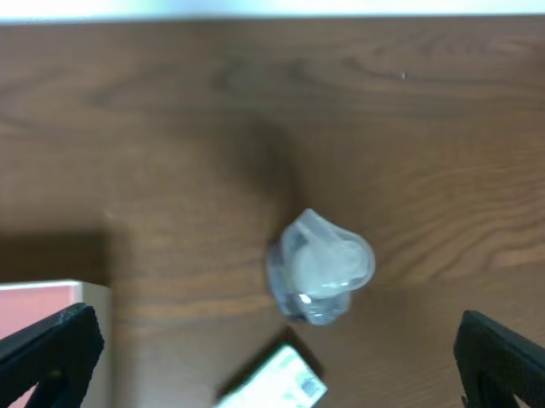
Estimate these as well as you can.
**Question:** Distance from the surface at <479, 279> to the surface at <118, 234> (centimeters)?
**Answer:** 39.1 centimeters

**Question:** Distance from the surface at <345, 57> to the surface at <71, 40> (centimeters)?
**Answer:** 32.2 centimeters

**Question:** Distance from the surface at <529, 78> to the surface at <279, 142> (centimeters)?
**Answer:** 37.8 centimeters

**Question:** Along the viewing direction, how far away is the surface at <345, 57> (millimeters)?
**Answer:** 469 millimeters

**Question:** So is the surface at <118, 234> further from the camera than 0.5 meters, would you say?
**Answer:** No

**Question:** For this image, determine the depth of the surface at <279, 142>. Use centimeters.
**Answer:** 42.1 centimeters

